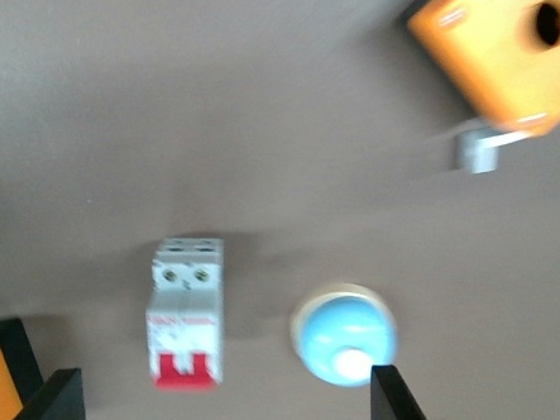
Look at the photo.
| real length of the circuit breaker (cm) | 9 |
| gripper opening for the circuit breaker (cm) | 4 |
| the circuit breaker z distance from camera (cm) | 25 |
